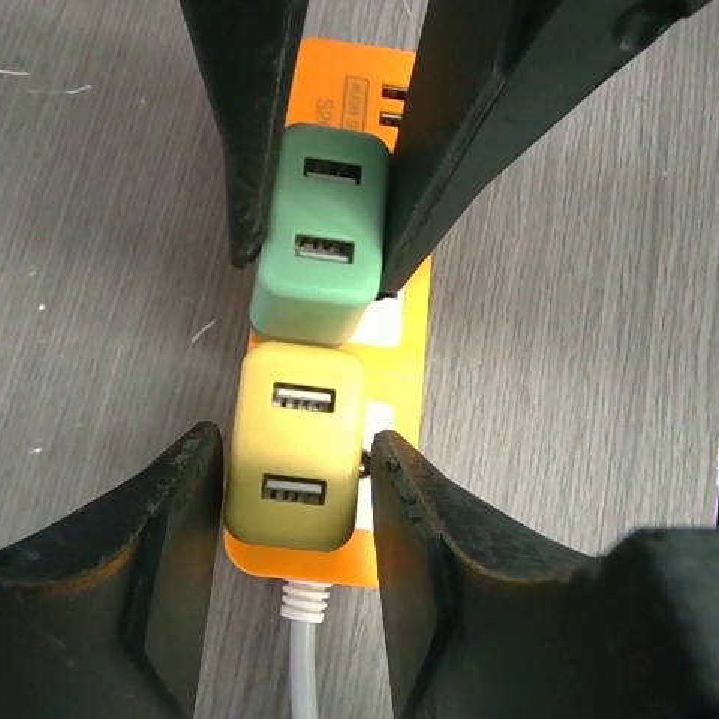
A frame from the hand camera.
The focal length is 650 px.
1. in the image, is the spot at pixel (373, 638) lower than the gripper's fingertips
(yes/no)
Yes
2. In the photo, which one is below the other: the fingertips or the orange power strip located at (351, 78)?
The fingertips
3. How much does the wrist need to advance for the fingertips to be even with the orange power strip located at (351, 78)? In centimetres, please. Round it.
Approximately 11 centimetres
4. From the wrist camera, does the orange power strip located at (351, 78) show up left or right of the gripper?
Right
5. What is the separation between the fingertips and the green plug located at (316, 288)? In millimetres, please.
Approximately 38 millimetres
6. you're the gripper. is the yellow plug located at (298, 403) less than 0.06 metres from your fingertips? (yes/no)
Yes
